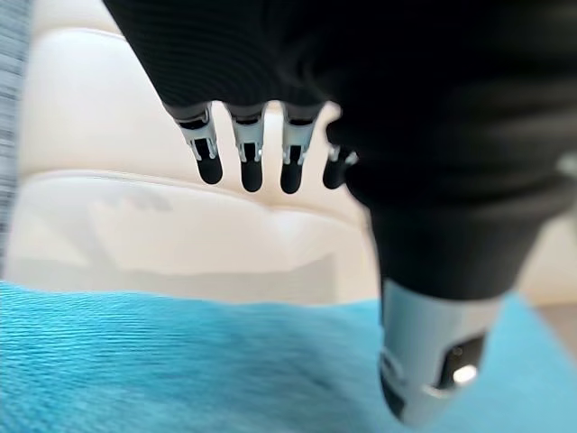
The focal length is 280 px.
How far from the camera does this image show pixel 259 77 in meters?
0.070

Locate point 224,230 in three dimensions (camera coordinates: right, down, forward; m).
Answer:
(-0.083, -0.003, 0.339)

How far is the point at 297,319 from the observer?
6.35 inches

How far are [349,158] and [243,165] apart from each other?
0.069m

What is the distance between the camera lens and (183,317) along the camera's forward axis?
140 mm

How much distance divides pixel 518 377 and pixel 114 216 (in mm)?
354

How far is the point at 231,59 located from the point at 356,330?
17.0 cm

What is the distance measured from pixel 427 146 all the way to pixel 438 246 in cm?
1.8

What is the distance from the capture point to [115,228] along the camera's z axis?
0.861 feet

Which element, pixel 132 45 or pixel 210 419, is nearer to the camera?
pixel 132 45

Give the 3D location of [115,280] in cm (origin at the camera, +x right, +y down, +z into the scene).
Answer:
(-15.6, 4.2, 24.8)

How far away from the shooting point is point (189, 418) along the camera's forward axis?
118 mm

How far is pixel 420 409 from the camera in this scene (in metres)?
0.072

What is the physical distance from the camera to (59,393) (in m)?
0.144

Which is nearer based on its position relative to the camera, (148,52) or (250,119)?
(148,52)

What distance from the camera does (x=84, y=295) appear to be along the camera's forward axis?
13.3 cm

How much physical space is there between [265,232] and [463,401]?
0.276m

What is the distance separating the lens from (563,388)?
0.648 ft

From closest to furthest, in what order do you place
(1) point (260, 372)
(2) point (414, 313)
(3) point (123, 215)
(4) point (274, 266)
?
(2) point (414, 313) → (1) point (260, 372) → (3) point (123, 215) → (4) point (274, 266)

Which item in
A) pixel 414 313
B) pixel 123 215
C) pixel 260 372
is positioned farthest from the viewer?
pixel 123 215

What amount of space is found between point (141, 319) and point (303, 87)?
0.124 m

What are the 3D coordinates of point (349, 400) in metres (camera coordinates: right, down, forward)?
(0.029, 0.085, 0.142)

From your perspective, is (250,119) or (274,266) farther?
(274,266)
